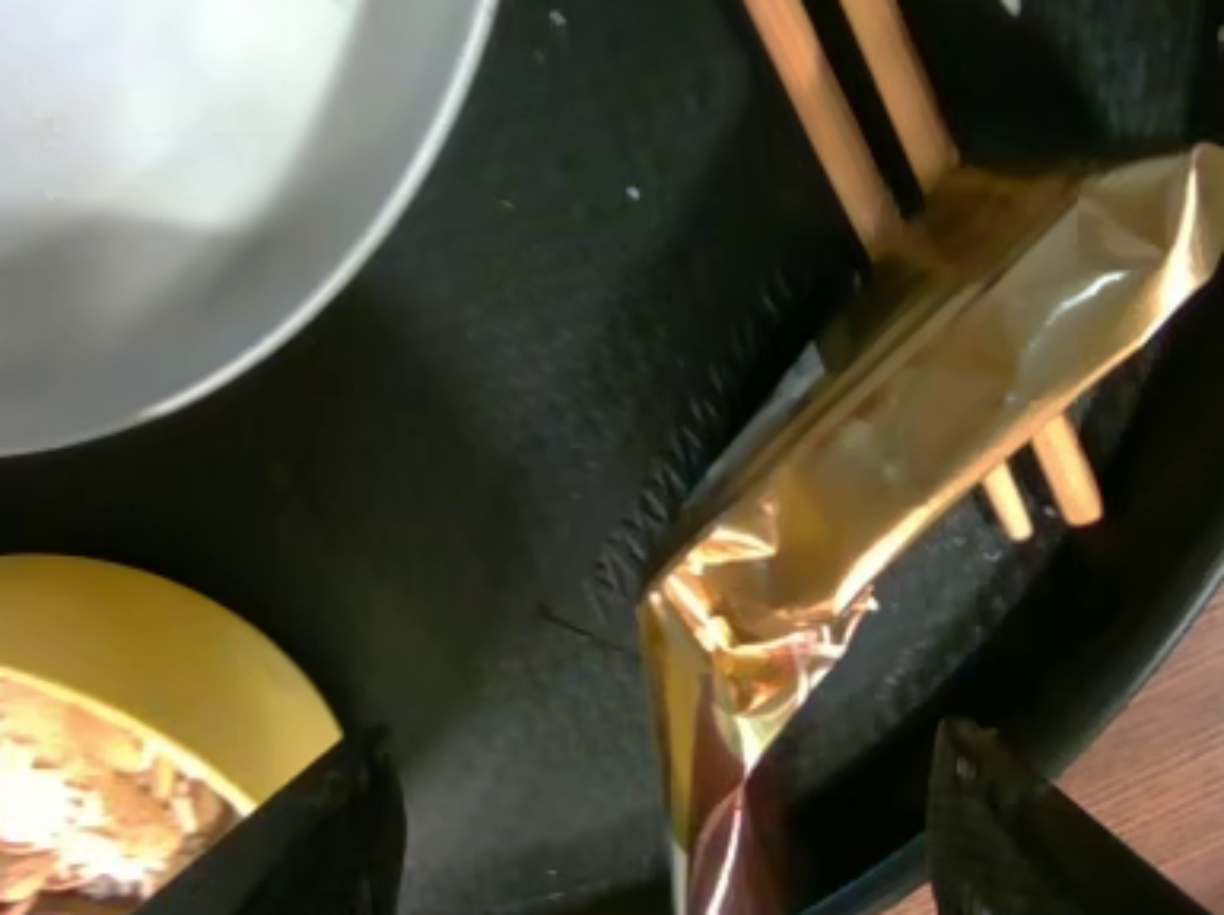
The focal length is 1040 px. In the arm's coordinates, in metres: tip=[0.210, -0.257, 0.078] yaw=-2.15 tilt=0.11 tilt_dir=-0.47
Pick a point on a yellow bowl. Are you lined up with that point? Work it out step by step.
Yellow bowl: pixel (81, 627)
Where the gripper would land: (674, 439)
Gap right in the image ≈ -0.091 m
Gap up in the image ≈ -0.023 m
Image right, in the arm's axes = (cos(yaw), sin(yaw)) = (cos(-2.15), sin(-2.15)) = (-0.547, -0.837)
Image up, in the arm's axes = (-sin(yaw), cos(yaw)) = (0.837, -0.547)
Move = gap right × image right + gap up × image up = -0.091 × (-0.547, -0.837) + (-0.023) × (0.837, -0.547) = (0.031, 0.089) m
New position = tip + move = (0.210, -0.257) + (0.031, 0.089) = (0.241, -0.168) m
Distance to move = √(0.031² + 0.089²) = 0.094 m
Lined up (within 0.02 m)? 0.094 ≥ 0.02, so no
